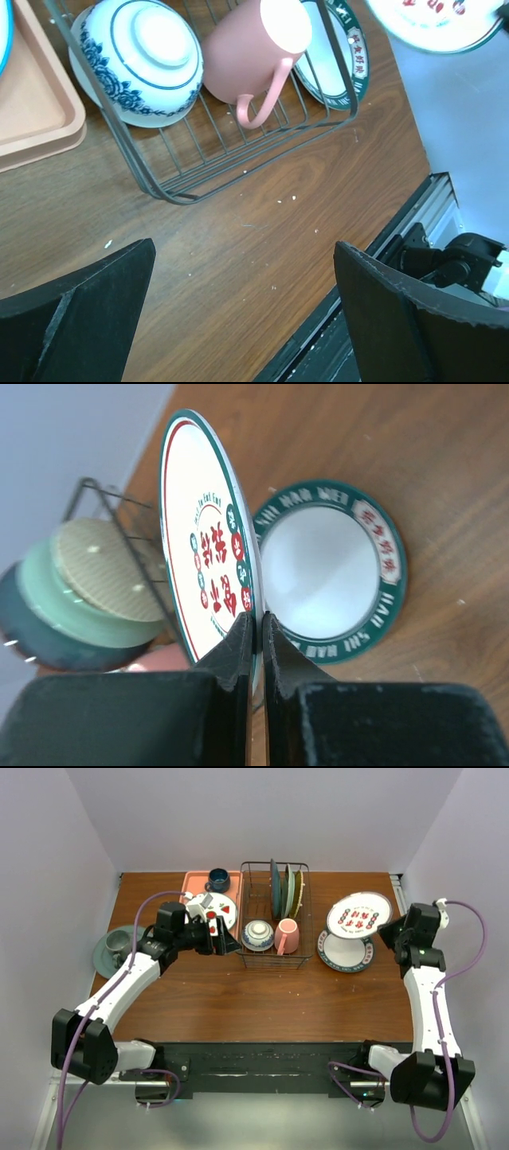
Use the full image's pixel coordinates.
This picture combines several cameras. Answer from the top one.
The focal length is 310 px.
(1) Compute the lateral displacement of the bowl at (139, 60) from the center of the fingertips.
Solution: It comes to 8.4 cm to the left.
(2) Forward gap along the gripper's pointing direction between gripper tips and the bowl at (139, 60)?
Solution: That'd be 15.6 cm.
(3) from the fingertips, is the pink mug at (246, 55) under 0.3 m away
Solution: yep
